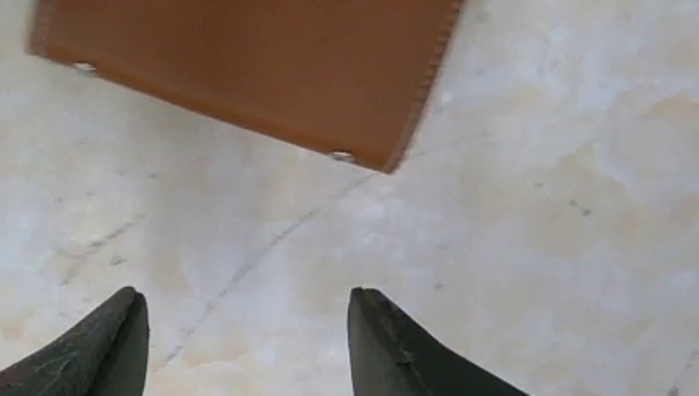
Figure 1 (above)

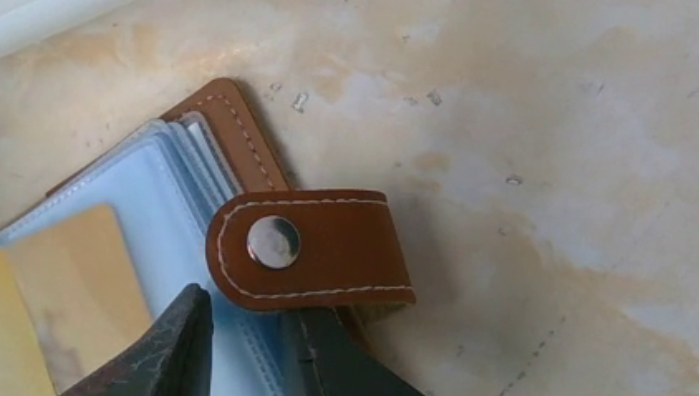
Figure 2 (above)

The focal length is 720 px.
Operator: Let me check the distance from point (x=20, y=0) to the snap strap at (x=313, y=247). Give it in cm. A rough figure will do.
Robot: 8 cm
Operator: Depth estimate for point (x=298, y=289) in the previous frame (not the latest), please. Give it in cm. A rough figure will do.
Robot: 22 cm
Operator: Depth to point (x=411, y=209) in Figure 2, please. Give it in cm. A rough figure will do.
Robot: 15 cm
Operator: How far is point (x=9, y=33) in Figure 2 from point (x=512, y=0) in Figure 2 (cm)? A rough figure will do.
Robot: 10 cm
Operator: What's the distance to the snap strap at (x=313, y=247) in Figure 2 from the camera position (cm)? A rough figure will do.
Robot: 13 cm
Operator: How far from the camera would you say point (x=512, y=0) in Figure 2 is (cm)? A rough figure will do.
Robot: 14 cm
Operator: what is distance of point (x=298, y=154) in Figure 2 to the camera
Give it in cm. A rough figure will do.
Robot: 16 cm
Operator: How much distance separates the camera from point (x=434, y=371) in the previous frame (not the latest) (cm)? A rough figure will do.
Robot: 10 cm
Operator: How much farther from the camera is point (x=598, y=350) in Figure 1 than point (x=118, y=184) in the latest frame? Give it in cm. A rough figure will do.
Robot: 9 cm
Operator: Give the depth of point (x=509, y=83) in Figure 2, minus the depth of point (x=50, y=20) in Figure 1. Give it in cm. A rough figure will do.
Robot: -4 cm
